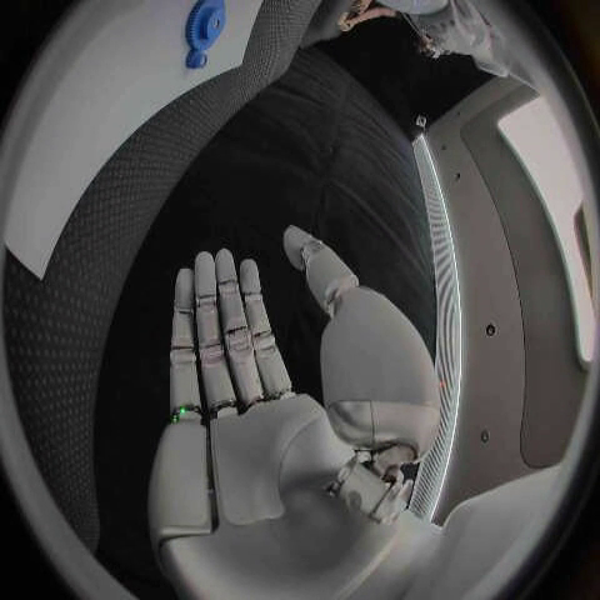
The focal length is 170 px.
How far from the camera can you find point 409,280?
3.594 ft

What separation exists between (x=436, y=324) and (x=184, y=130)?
187.5 cm

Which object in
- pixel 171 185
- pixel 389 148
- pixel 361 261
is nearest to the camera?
pixel 171 185

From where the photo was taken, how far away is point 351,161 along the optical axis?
3.238ft

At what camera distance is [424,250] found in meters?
1.330

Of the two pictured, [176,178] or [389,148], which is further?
[389,148]

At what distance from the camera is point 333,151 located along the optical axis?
2.978ft

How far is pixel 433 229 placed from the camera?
4.919 ft

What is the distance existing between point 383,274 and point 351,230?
297 millimetres

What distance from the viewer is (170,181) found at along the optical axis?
0.662ft

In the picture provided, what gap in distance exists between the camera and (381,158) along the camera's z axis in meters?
1.239

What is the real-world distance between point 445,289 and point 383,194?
3.222 ft

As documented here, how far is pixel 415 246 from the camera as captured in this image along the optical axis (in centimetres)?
124.0

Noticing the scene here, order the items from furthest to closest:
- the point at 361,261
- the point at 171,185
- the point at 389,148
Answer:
the point at 389,148 → the point at 361,261 → the point at 171,185

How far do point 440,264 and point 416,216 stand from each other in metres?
0.467

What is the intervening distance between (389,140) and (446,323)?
1700 mm

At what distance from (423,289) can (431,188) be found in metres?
1.333

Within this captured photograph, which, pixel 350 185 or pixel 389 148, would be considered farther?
pixel 389 148

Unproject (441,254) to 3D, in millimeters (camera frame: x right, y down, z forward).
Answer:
(1530, -372, 1361)

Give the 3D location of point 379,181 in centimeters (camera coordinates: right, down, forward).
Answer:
(65.4, -73.6, 111.6)

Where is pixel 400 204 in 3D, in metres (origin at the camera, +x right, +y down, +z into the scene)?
(0.916, -0.663, 1.231)

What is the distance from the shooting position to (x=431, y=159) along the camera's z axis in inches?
64.15

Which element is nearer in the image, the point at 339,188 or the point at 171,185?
the point at 171,185
